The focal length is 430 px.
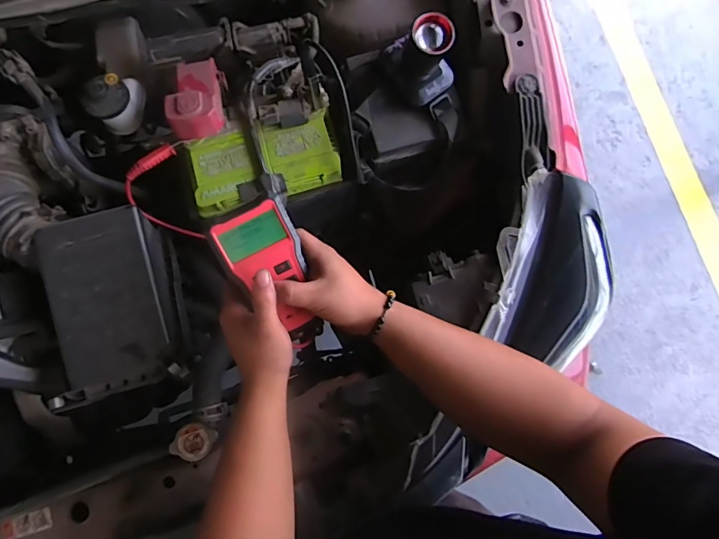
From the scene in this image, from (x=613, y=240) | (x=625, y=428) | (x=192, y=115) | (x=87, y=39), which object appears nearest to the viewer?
(x=625, y=428)

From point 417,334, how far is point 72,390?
0.394 m

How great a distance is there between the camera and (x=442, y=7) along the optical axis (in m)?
0.571

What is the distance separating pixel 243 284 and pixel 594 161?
162.7 centimetres

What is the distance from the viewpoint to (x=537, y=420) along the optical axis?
43.3 centimetres

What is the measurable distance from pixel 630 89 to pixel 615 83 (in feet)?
0.345

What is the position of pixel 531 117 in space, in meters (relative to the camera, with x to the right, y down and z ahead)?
(0.194, -0.174, 0.511)

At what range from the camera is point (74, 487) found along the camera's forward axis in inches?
21.37

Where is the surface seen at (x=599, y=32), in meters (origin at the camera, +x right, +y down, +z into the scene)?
(0.922, -0.920, 1.756)

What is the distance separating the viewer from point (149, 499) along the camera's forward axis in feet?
1.722

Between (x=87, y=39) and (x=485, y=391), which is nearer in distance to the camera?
(x=485, y=391)

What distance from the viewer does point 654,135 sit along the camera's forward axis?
5.785ft

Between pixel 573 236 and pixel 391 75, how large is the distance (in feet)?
0.944

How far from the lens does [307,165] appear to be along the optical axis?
1.733 feet

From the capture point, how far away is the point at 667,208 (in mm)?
1596

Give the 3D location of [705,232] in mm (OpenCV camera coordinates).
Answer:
(1182, -129, 1583)

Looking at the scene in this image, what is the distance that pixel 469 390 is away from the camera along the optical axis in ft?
1.459

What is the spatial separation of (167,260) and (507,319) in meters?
0.426

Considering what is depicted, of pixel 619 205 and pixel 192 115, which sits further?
pixel 619 205

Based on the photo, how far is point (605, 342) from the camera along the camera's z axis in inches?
59.36

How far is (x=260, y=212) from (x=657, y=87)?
1.867 meters

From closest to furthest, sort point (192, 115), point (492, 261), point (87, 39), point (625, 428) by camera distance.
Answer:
point (625, 428), point (192, 115), point (492, 261), point (87, 39)

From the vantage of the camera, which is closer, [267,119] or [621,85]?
[267,119]
